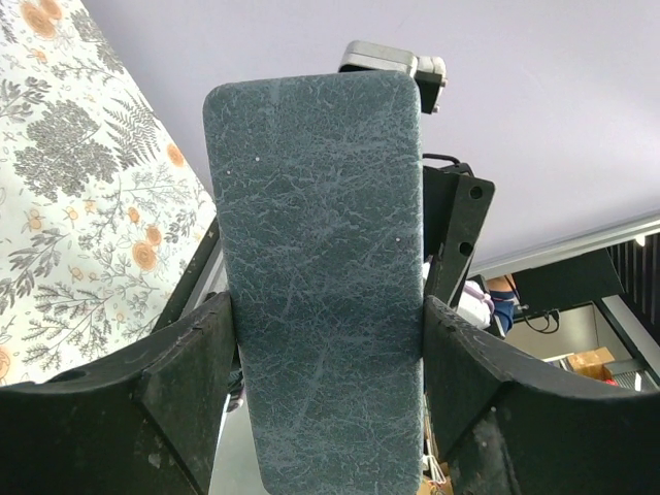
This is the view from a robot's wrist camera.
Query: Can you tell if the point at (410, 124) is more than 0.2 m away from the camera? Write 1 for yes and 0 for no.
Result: 0
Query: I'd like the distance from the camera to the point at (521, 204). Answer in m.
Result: 0.77
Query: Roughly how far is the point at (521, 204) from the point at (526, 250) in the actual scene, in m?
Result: 0.10
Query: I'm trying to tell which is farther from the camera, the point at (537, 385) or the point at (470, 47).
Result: point at (470, 47)
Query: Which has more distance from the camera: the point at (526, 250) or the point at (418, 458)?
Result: point at (526, 250)
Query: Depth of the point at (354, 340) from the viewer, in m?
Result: 0.14
